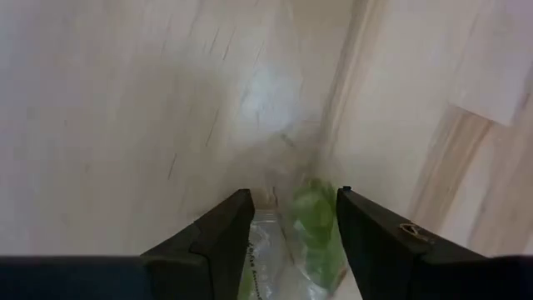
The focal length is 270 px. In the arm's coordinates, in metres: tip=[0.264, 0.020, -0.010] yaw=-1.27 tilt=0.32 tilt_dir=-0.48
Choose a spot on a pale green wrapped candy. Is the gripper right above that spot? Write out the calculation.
Pale green wrapped candy: at (316, 225)
Where the gripper would land: (292, 198)
Gap right in the picture: about 0.011 m
Gap up in the picture: about -0.013 m
Picture right, in the arm's axes = (cos(yaw), sin(yaw)) = (cos(-1.27), sin(-1.27)) = (0.296, -0.955)
Picture up, in the arm's axes = (-sin(yaw), cos(yaw)) = (0.955, 0.296)
Move = gap right * picture right + gap up * picture up = 0.011 * (0.296, -0.955) + (-0.013) * (0.955, 0.296) = (-0.009, -0.014) m
Goal = tip + move = (0.264, 0.020) + (-0.009, -0.014) = (0.255, 0.006) m
Distance to move = sqrt((-0.009)^2 + (-0.014)^2) = 0.017 m
Lined up (within 0.02 m)? 0.017 < 0.02, so yes
